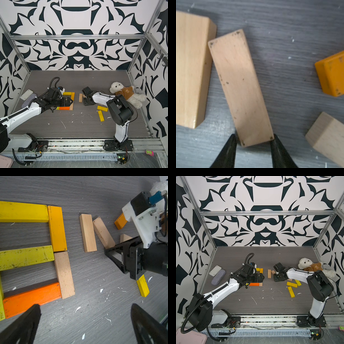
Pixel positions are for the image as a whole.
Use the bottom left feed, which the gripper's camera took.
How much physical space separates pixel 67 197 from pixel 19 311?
0.246 m

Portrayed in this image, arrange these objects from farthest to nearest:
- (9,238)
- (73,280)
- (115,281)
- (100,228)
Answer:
(115,281)
(100,228)
(73,280)
(9,238)

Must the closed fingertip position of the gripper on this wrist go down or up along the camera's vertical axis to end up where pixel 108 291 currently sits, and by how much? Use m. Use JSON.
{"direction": "down", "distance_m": 0.034}

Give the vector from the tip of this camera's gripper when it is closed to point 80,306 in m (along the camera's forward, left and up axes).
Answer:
(0.127, 0.007, -0.054)

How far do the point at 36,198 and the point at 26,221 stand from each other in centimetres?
5.7

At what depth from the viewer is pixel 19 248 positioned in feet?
0.570

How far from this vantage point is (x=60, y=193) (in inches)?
8.72

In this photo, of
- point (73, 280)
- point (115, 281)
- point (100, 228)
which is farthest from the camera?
point (115, 281)

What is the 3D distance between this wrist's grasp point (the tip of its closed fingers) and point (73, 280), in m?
0.125

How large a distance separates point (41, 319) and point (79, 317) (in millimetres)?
84

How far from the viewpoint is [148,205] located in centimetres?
16.4

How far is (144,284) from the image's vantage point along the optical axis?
0.324m

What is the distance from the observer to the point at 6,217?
156 mm

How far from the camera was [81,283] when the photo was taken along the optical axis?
0.229 metres

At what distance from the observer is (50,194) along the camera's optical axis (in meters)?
0.210

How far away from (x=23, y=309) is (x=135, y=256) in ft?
0.709

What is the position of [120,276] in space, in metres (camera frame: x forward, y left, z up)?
(0.293, -0.112, -0.048)

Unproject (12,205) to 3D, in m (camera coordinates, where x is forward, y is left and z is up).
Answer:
(0.161, 0.127, 0.090)

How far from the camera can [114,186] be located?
0.318m

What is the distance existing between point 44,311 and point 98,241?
203 mm

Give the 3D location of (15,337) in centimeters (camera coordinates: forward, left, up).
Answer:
(6.6, 4.7, -5.0)

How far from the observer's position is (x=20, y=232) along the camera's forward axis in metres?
0.176

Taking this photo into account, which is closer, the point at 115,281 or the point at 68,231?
the point at 68,231

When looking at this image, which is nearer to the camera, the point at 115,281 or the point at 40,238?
the point at 40,238

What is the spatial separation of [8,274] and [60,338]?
0.156 m

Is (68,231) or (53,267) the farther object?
(68,231)

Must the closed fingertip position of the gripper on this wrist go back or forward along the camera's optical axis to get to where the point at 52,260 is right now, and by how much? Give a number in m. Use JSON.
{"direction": "forward", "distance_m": 0.090}
